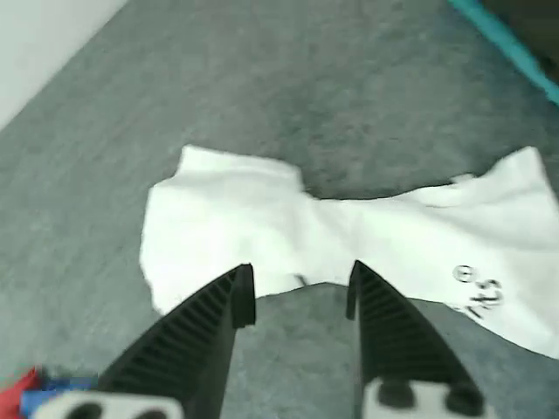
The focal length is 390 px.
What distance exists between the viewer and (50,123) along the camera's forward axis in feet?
1.328

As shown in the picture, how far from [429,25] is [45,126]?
38.2 centimetres

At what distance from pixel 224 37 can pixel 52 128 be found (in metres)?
0.197

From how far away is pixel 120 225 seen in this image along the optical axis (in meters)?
0.365

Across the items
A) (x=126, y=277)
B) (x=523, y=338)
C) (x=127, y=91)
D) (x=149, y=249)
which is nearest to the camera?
(x=523, y=338)

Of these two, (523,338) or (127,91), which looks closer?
(523,338)

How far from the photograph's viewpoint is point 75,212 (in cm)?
37.7

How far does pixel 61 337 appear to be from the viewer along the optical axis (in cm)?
35.2

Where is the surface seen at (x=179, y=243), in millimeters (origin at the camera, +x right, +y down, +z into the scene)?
(-78, 26, 313)

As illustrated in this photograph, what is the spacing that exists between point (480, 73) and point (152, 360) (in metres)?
0.345

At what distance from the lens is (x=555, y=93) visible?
0.982ft

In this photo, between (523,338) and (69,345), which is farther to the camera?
(69,345)

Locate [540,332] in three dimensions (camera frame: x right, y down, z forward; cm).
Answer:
(17.8, 8.3, 26.7)

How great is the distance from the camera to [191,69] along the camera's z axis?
0.386 m

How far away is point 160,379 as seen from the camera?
0.082 metres

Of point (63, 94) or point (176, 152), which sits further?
point (63, 94)

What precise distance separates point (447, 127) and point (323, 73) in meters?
0.117

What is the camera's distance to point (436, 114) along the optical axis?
330 millimetres

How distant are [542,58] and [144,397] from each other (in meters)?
0.348

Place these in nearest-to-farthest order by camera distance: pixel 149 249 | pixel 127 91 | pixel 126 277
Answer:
pixel 149 249
pixel 126 277
pixel 127 91

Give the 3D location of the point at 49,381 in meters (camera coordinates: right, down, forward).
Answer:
(-0.200, 0.150, 0.346)

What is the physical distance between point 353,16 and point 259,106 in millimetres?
119

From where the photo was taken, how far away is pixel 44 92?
1.365 ft
